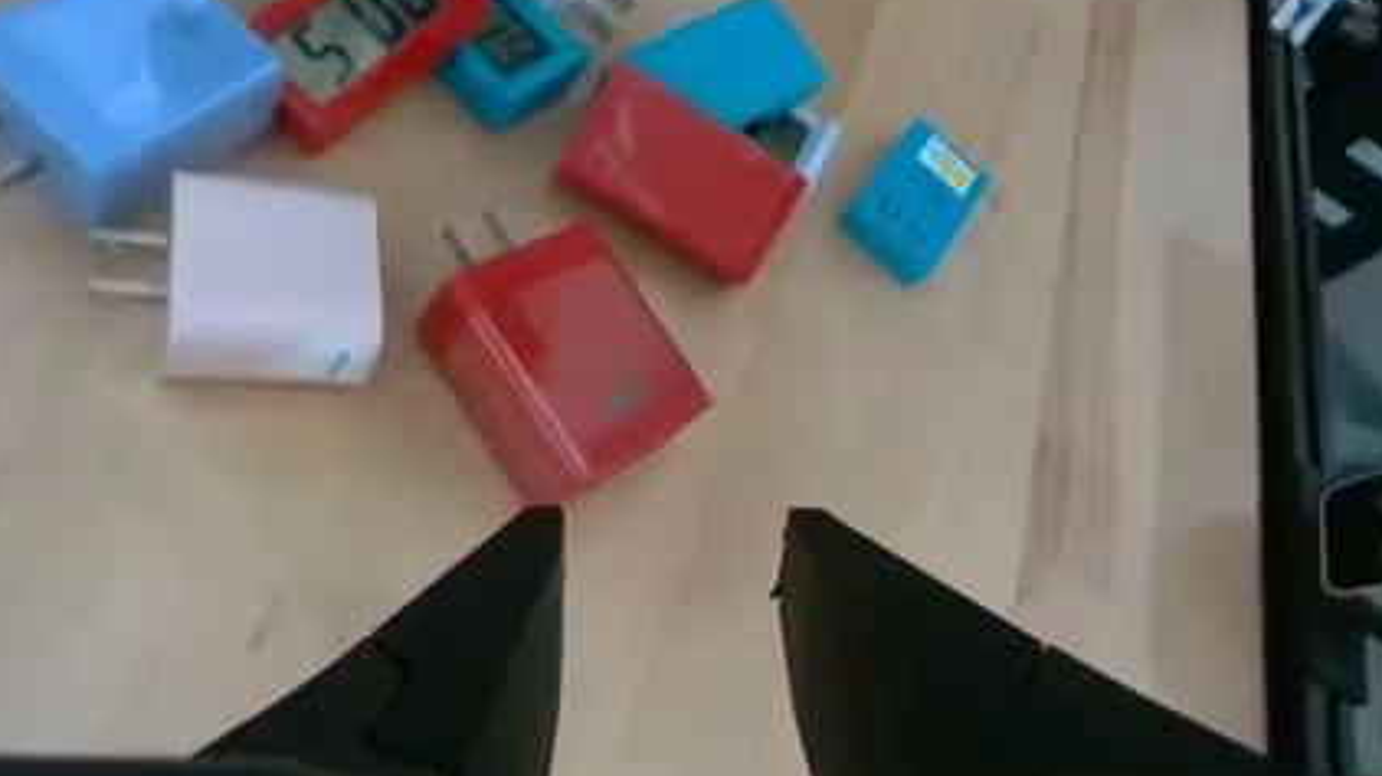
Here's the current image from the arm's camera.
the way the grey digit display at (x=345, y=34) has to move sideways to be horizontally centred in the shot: right.
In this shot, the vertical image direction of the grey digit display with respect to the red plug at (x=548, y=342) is up.
